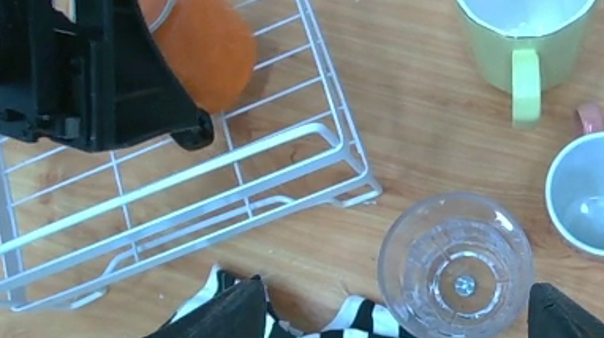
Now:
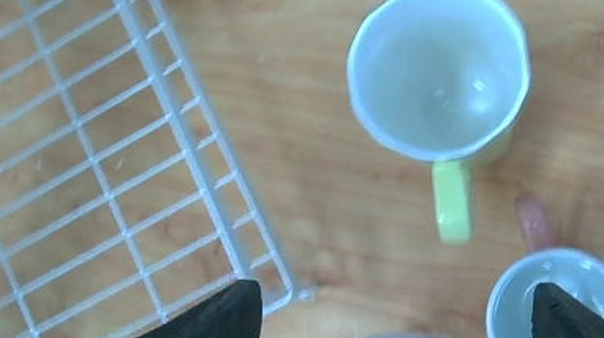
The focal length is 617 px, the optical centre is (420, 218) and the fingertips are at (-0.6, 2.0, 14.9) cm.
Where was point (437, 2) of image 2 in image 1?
out of view
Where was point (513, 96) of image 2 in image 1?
[586, 1]
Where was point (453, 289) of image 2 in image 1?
[504, 203]
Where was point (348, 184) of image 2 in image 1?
[420, 107]
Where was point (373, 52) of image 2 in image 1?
out of view
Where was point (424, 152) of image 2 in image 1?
[508, 31]
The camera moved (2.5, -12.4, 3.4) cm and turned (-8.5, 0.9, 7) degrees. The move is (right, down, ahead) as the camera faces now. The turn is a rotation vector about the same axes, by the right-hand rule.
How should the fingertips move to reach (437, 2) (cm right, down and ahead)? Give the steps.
Match in image 1: out of view, so can't triangulate
Depth by eye ~ 29.0 cm
Right of the camera = (x - centre x) * depth / focal length = (437 - 420) * 29.0 / 617 = 0.8 cm
Down from the camera = (y - centre y) * depth / focal length = (2 - 218) * 29.0 / 617 = -10.2 cm
Offset = (right, down, depth) - fingertips = (0.8, -10.2, 29.0) - (-0.6, 2.0, 14.9) = (1.4, -12.2, 14.1) cm
Between the fingers? no
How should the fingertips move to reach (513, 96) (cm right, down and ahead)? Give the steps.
Match in image 1: (586, 1)
Lens distortion: small
Corrected for the turn = (586, 1) rotated by (8.5, -0.9, -7) degrees = (552, -127)
Parallax in y = -127 - 96 = -223 px
Pixels from centre = -127 - 218 = -345 px
Depth = (focal length * move down - pixels from centre * move ahead) / parallax = (617 * (-12.4) - (-345) * 3.4) / (-223) = (-7650.8 - (-1173)) / (-223) = -6477.8 / (-223) = 29.0 cm
Right of the camera = (x - centre x) * depth / focal length = (513 - 420) * 29.0 / 617 = 4.4 cm
Down from the camera = (y - centre y) * depth / focal length = (96 - 218) * 29.0 / 617 = -5.7 cm
Offset = (right, down, depth) - fingertips = (4.4, -5.7, 29.0) - (-0.6, 2.0, 14.9) = (5.0, -7.7, 14.1) cm
Between the fingers? no
